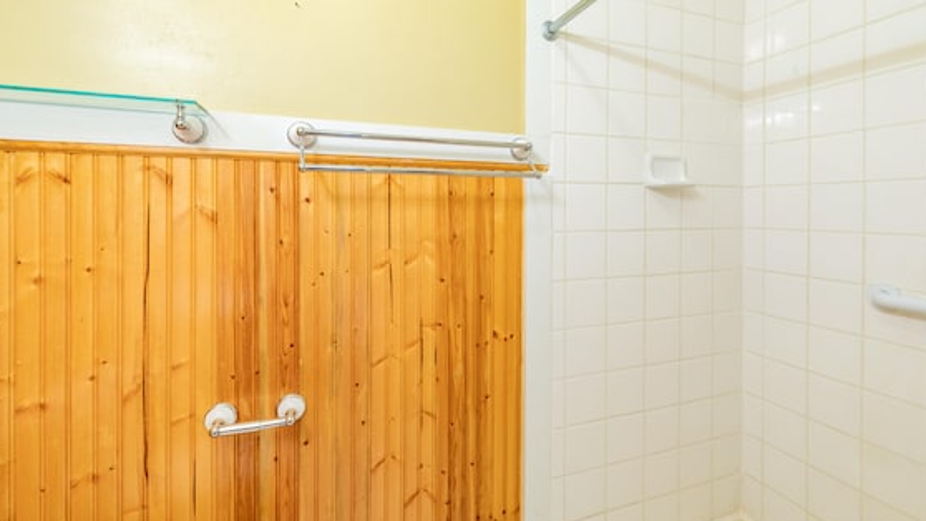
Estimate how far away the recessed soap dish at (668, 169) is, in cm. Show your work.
Endpoints: (645, 182), (692, 182)
True size ≈ 15.6 cm
Apparent size = 692 − 645 = 47 px
Focal length ≈ 400 px
Depth = focal length × true size ÷ apparent size = 400 × 15.6 ÷ 47 = 132.8 cm
